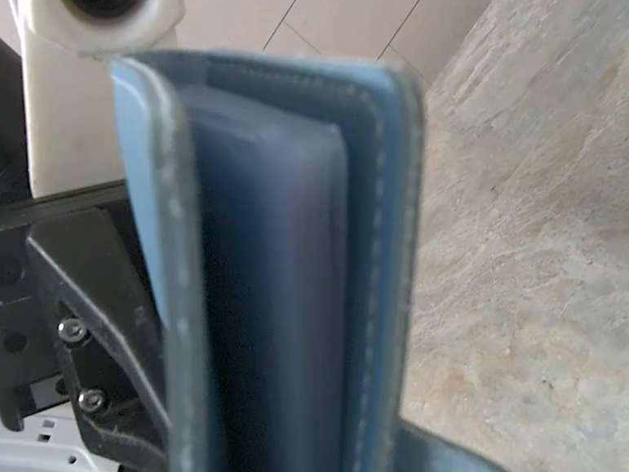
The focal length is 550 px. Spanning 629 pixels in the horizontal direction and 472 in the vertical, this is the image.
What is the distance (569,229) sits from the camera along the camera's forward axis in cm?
39.8

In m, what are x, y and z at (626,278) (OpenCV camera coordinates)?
(0.191, 0.025, 0.346)

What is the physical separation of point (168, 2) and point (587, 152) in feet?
1.196

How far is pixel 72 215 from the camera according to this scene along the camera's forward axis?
0.450 feet

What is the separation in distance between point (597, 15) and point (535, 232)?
19.9 centimetres

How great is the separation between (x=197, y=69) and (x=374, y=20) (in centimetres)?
63.5

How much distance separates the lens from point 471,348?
414 millimetres

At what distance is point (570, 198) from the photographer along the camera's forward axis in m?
0.409

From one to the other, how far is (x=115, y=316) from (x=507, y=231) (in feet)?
1.241

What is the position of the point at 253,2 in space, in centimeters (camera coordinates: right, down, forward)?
(-7.3, -24.7, 62.6)

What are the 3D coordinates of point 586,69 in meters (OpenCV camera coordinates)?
(0.221, -0.125, 0.460)

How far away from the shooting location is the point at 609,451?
0.305 metres

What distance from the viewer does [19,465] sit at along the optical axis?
36.1 cm

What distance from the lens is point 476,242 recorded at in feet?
1.518

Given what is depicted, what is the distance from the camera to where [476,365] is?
0.403 m

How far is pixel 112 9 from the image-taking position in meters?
0.139
